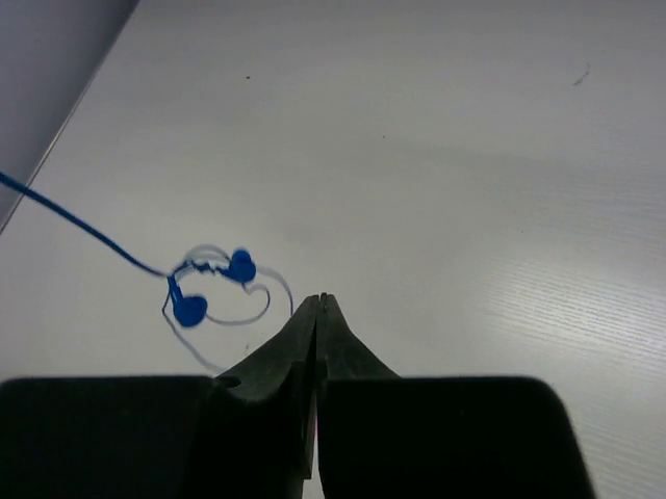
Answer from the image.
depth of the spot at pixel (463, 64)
approximately 405 mm

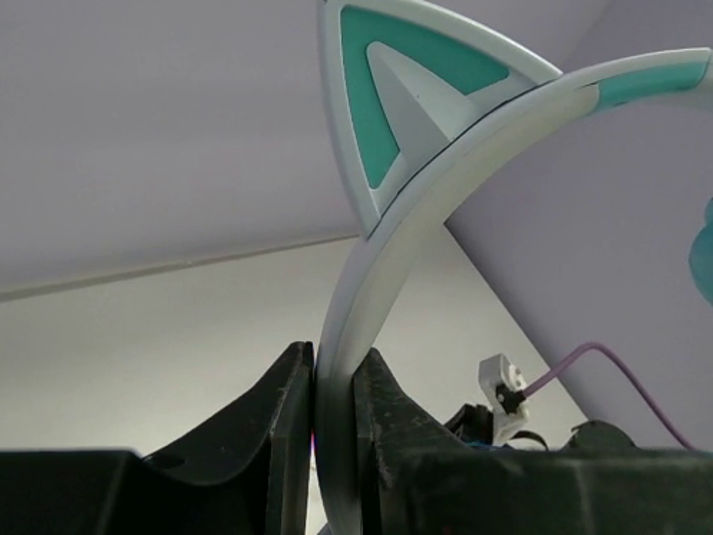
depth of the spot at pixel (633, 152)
approximately 839 mm

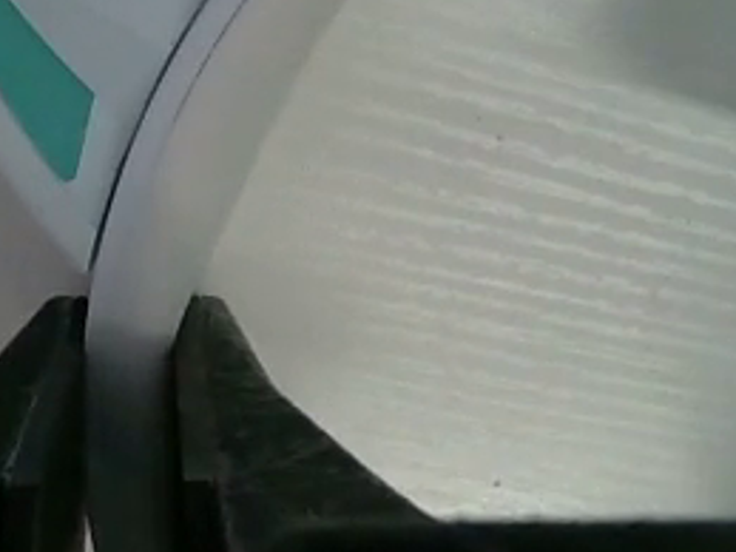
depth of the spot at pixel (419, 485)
approximately 164 mm

